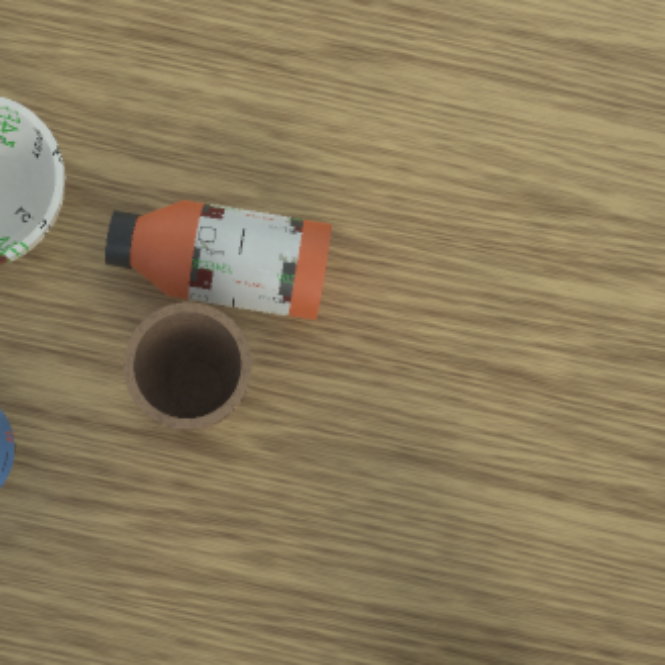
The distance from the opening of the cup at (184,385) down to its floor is 8.7 centimeters.
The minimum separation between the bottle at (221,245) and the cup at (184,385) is 1.9 centimeters.
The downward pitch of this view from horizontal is 80°.
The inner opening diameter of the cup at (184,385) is 5.1 centimeters.
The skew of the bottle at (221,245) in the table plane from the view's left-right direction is 9°.
